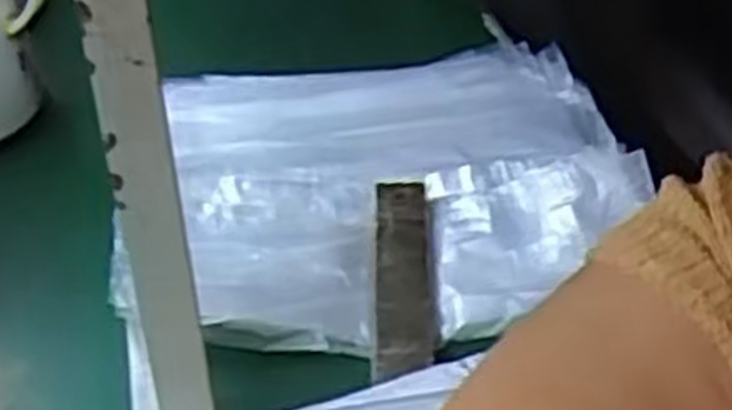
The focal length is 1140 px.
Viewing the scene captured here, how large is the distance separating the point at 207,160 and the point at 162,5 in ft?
1.210

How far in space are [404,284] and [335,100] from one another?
0.282 metres

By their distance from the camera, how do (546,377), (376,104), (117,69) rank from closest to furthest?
1. (546,377)
2. (117,69)
3. (376,104)

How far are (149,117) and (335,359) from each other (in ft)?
0.935

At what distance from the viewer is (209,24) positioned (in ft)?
4.220

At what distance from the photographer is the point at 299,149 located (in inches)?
37.77

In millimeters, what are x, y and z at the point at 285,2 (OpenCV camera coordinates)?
(-91, -230, 1301)

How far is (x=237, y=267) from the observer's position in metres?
0.770

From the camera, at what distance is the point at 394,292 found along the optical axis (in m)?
0.777

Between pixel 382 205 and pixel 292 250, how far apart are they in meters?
0.094

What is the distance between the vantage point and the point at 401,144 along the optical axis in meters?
0.960

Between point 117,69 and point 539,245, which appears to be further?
point 539,245

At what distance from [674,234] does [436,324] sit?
444 mm

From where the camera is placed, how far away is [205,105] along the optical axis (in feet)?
3.341

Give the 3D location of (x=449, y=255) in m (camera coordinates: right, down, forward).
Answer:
(0.059, 0.036, 0.810)

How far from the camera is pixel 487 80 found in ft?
3.389

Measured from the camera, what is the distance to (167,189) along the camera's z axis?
549mm

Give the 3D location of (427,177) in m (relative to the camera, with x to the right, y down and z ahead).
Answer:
(0.049, -0.022, 0.904)

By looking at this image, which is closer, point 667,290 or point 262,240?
point 667,290

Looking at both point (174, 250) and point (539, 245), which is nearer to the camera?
point (174, 250)

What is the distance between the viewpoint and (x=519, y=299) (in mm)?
771

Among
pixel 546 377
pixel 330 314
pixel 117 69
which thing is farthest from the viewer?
pixel 330 314

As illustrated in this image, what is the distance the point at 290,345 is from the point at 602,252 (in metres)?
0.438
